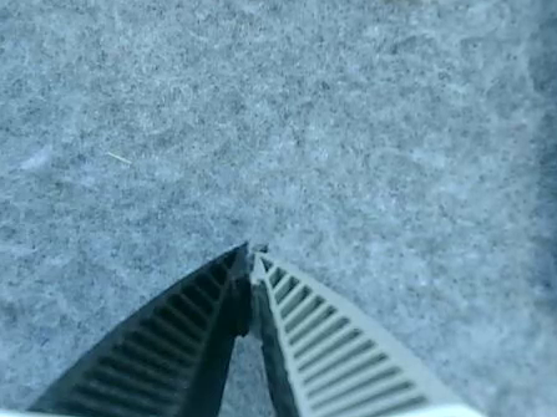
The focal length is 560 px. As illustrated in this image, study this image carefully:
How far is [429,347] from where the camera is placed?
128mm

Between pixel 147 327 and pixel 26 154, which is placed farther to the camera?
pixel 26 154

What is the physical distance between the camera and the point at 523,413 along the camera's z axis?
12.5 cm

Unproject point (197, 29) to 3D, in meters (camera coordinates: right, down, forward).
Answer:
(-0.020, -0.044, 0.135)

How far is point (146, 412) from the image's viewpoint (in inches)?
3.33

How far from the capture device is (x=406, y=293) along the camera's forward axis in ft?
0.42

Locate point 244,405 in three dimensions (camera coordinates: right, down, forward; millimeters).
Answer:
(-8, 45, 130)

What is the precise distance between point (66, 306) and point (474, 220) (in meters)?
0.10

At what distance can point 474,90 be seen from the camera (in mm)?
128

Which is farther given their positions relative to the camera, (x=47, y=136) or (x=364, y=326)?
(x=47, y=136)

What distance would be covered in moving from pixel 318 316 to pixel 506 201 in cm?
5.4

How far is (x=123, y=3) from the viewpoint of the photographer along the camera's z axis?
13.7 cm

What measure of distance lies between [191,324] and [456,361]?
0.200 feet

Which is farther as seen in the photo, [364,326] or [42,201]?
[42,201]

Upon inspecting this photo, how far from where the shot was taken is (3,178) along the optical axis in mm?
140

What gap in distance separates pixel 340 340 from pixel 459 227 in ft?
0.15

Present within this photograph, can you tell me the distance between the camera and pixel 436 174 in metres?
0.13

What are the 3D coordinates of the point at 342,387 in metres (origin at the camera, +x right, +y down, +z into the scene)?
(0.010, 0.027, 0.086)

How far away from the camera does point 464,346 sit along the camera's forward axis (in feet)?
0.42

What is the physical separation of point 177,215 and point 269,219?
0.02 m

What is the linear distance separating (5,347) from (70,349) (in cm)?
1.7
